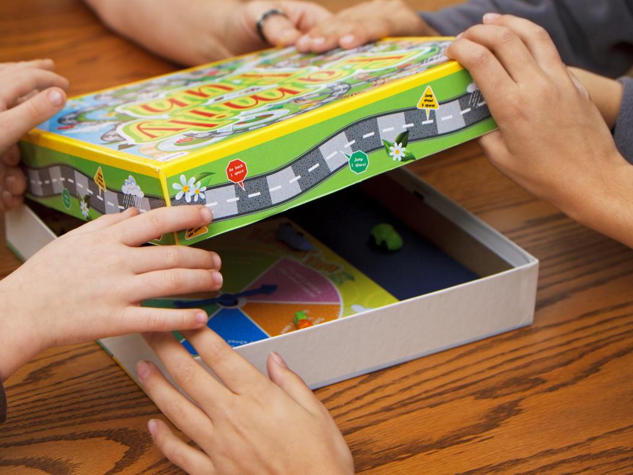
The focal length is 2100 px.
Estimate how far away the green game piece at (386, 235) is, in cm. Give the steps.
Edge pixels: (370, 237), (402, 237)
Actual size: about 2.1 cm
Size in the image = 402 - 370 = 32 px
Distance = focal length * actual size / size in the image = 2100 * 2.1 / 32 = 137.8 cm
